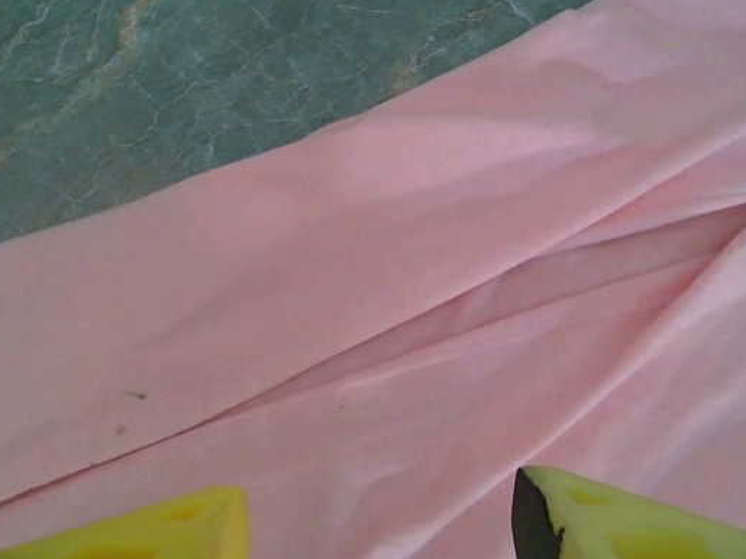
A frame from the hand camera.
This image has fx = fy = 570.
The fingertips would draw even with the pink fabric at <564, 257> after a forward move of 0.127 meters.
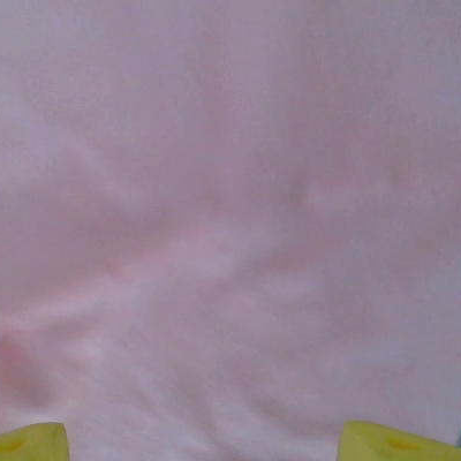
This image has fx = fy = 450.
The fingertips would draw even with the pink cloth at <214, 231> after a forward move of 0.086 meters.
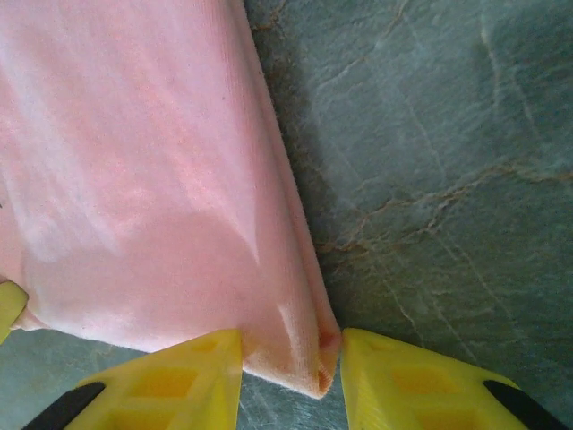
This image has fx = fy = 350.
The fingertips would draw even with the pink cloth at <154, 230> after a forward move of 0.032 meters.
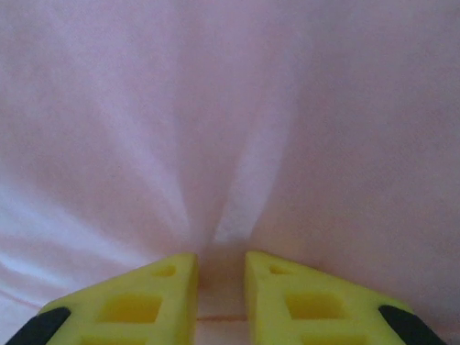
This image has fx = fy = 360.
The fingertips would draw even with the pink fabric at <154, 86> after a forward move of 0.021 meters.
